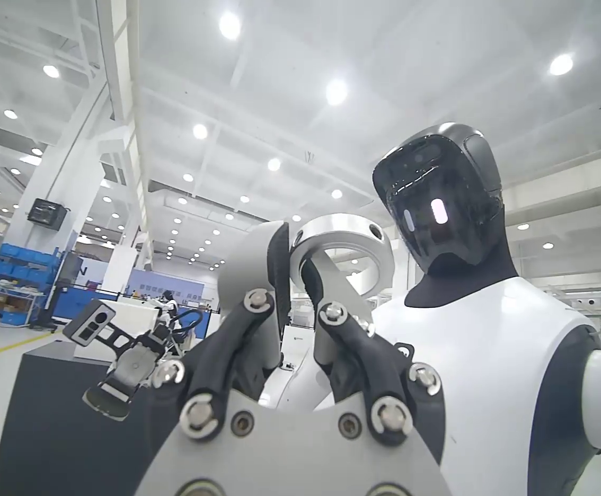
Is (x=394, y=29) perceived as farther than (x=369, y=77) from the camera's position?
No

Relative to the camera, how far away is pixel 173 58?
4.123m

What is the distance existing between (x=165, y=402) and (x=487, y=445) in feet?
0.979

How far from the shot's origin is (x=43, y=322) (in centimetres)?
474.9

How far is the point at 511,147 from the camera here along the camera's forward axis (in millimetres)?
4554

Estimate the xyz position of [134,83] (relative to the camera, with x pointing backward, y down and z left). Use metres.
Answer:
(-4.610, -3.174, 3.193)

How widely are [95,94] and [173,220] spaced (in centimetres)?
398.0

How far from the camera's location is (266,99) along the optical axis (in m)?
4.576

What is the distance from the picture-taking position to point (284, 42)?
368.4 cm

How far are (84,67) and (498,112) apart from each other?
7447 mm

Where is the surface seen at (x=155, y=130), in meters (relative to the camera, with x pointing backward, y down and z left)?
(-5.699, -2.737, 3.378)

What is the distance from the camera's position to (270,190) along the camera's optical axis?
7090 mm

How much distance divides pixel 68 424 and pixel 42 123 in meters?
7.900

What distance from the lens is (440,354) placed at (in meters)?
0.288

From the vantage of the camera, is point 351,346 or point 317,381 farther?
point 317,381

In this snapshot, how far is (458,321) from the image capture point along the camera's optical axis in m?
0.310

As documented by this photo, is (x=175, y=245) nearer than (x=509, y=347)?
No

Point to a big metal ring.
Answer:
(341,250)
